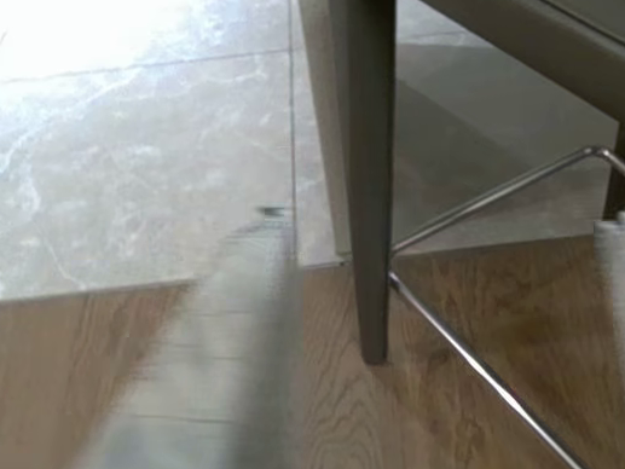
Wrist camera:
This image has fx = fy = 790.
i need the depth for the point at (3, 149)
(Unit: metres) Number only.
1.382
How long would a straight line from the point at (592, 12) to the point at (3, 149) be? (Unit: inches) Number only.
46.6
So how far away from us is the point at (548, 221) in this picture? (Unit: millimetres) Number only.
1104
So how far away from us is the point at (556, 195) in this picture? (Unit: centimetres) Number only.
114.1
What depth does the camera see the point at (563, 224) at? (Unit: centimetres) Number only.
109.6
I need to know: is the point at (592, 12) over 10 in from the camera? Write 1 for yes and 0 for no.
1
